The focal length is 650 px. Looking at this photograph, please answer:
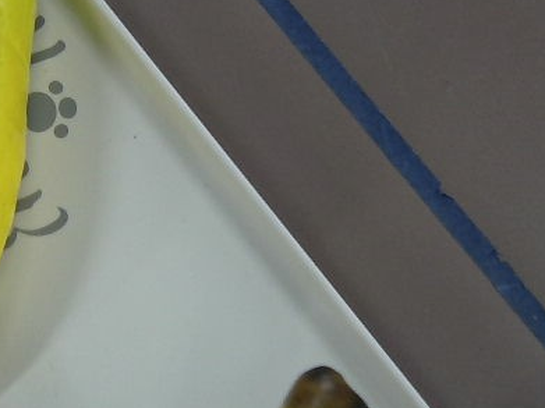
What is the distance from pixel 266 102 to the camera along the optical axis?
23.3 cm

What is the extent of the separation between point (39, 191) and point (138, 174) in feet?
0.11

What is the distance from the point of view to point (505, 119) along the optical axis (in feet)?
0.80

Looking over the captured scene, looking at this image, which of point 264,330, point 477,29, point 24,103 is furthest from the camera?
point 477,29

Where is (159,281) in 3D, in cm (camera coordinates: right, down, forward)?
(-3.8, 2.6, 21.8)

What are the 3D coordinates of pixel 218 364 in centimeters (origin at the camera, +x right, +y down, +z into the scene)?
(-1.8, 5.3, 21.6)

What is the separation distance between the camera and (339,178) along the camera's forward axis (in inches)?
9.15

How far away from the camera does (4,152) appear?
0.616 feet

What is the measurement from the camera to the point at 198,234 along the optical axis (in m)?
0.22

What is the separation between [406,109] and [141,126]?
3.81 inches

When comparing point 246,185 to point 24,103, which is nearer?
point 24,103

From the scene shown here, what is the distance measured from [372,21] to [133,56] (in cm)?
9.0

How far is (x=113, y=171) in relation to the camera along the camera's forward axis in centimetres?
22.1

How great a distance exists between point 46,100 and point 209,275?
82mm

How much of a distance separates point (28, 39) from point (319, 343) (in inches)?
5.38

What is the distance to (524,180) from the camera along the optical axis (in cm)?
24.1

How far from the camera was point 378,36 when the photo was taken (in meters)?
0.24

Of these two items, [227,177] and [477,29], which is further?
[477,29]

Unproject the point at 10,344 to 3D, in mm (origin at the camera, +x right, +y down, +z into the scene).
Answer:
(-84, 45, 209)

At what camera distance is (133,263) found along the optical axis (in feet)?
0.71

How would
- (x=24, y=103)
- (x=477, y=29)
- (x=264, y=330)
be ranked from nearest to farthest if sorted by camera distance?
1. (x=24, y=103)
2. (x=264, y=330)
3. (x=477, y=29)

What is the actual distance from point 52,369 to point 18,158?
0.07 meters

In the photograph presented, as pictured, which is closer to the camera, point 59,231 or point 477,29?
point 59,231
